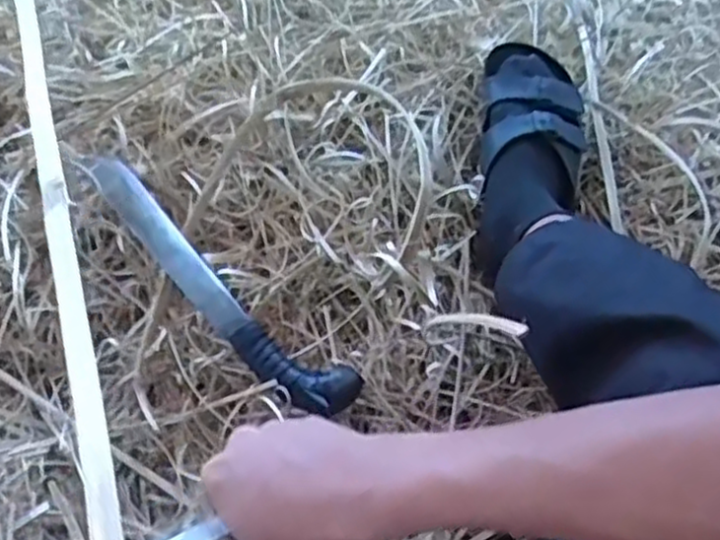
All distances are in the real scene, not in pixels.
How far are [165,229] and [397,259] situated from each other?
0.25 meters

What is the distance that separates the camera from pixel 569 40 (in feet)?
2.82

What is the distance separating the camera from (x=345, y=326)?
754 mm

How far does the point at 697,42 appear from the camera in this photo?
2.877 ft

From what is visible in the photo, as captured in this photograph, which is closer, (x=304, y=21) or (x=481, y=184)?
(x=481, y=184)

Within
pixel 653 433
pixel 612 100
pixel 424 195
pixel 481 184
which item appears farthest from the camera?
pixel 612 100

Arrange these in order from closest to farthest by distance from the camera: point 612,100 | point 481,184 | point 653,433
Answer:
point 653,433, point 481,184, point 612,100

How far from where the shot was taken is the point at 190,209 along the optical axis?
778 mm

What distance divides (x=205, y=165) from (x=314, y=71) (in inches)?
6.30

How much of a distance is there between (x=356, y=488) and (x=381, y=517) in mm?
18

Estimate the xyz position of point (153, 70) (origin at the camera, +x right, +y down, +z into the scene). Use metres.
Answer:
(-0.228, -0.220, 0.831)

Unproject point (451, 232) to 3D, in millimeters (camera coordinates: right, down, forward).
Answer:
(93, -39, 771)

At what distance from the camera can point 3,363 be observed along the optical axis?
759mm

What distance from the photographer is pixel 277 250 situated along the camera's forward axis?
769 millimetres

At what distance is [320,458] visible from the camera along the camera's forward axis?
376mm

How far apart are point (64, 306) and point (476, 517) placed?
307 millimetres

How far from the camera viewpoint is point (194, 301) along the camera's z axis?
73.0 cm

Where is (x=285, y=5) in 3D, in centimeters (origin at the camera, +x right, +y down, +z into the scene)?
(-8.6, -30.6, 87.0)

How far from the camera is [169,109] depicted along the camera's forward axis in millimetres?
822

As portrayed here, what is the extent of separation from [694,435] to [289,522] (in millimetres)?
191

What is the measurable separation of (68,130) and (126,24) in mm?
160

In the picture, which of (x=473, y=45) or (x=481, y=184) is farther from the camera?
(x=473, y=45)

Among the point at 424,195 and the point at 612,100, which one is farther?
the point at 612,100
